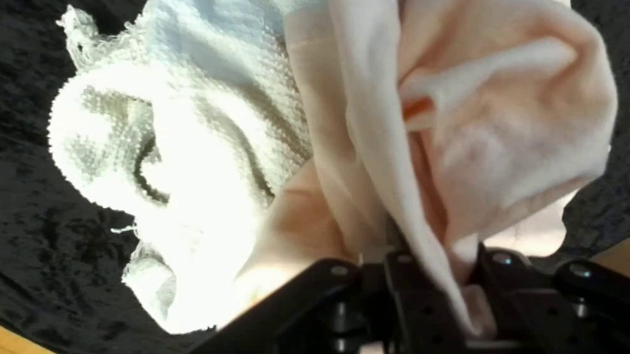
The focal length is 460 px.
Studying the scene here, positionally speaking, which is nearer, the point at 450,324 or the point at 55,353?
the point at 450,324

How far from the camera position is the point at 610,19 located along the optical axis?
310mm

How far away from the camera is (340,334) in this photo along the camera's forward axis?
118 mm

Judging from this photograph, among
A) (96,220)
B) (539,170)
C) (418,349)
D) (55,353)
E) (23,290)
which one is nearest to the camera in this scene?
(418,349)

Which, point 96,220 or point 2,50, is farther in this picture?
point 96,220

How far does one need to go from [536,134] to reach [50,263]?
44.2cm

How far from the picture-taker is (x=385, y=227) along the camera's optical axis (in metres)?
0.152

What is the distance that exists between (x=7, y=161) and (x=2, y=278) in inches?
5.40

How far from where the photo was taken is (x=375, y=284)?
0.397ft

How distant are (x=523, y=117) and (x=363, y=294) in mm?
78

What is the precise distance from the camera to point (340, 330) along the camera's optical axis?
0.388ft

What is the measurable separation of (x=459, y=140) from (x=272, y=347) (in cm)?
8.8

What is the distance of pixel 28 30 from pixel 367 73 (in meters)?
0.287

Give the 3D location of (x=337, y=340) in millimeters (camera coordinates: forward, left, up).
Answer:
(119, -6, -42)

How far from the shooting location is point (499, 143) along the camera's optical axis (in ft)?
0.468

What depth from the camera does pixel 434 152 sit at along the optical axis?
14.4cm

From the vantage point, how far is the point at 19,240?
16.82 inches

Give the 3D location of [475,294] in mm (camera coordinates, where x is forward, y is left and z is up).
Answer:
(131, -46, -34)

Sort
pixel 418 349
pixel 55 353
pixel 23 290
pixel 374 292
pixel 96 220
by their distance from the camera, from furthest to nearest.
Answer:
1. pixel 55 353
2. pixel 23 290
3. pixel 96 220
4. pixel 374 292
5. pixel 418 349

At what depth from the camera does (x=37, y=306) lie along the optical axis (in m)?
0.473

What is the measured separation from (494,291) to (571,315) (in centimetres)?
2.4

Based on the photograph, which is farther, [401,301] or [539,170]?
[539,170]

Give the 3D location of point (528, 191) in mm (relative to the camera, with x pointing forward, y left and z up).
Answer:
(137, -65, -5)
